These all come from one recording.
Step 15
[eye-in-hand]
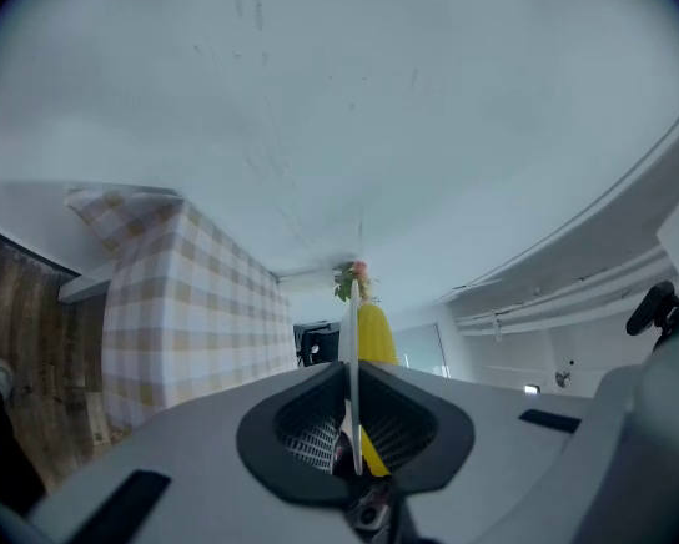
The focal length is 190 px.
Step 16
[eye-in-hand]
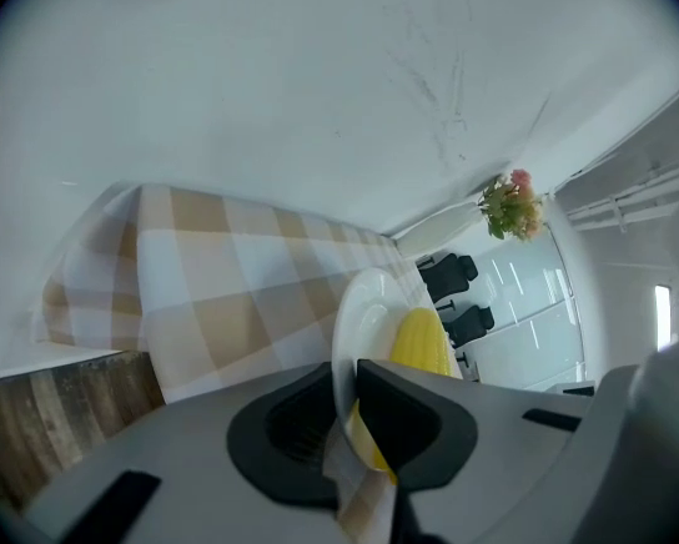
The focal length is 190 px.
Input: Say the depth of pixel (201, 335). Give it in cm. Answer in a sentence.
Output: From the viewpoint of this photo, pixel (201, 335) is 7.0 cm away.
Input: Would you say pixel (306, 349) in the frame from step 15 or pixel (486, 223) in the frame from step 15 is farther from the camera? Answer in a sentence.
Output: Out of pixel (306, 349) in the frame from step 15 and pixel (486, 223) in the frame from step 15, the one further from the camera is pixel (306, 349) in the frame from step 15.
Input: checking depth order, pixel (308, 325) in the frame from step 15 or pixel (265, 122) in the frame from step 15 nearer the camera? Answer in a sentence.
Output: Of pixel (308, 325) in the frame from step 15 and pixel (265, 122) in the frame from step 15, the one in front from the camera's view is pixel (265, 122) in the frame from step 15.
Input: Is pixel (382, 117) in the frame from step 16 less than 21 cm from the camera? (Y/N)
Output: Y
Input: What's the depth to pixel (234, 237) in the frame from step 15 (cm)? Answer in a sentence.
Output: Pixel (234, 237) in the frame from step 15 appears at a camera distance of 41.4 cm.
